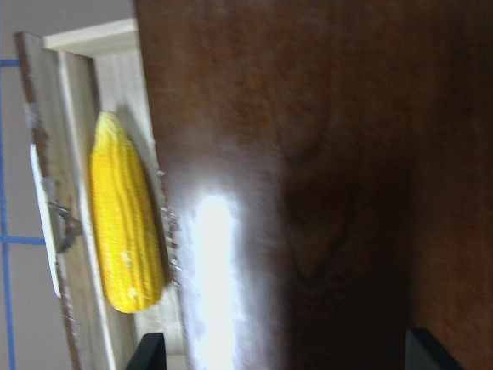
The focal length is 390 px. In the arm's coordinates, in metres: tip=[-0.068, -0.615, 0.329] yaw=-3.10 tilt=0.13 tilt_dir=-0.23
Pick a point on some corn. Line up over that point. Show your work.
Corn: at (126, 235)
Spot straight below the gripper: (293, 264)
Error right in the image ≈ -0.145 m
Error up in the image ≈ 0.013 m
Image right, in the arm's axes = (cos(yaw), sin(yaw)) = (cos(-3.10), sin(-3.10)) = (-0.999, -0.042)
Image up, in the arm's axes = (-sin(yaw), cos(yaw)) = (0.042, -0.999)
Move = error right · image right + error up · image up = -0.145 · (-0.999, -0.042) + 0.013 · (0.042, -0.999) = (0.145, -0.007) m
Target = tip + move = (-0.068, -0.615) + (0.145, -0.007) = (0.077, -0.622) m
Length of the move = √(0.145² + (-0.007)²) = 0.145 m
Already lined up (within 0.02 m)? 0.145 ≥ 0.02, so no
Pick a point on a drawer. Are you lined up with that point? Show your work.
Drawer: at (82, 72)
Spot straight below the gripper: (293, 264)
Error right in the image ≈ -0.193 m
Error up in the image ≈ 0.159 m
Image right, in the arm's axes = (cos(yaw), sin(yaw)) = (cos(-3.10), sin(-3.10)) = (-0.999, -0.042)
Image up, in the arm's axes = (-sin(yaw), cos(yaw)) = (0.042, -0.999)
Move = error right · image right + error up · image up = -0.193 · (-0.999, -0.042) + 0.159 · (0.042, -0.999) = (0.199, -0.151) m
Target = tip + move = (-0.068, -0.615) + (0.199, -0.151) = (0.131, -0.766) m
Length of the move = √(0.199² + (-0.151)²) = 0.250 m
Lined up (within 0.02 m)? 0.250 ≥ 0.02, so no
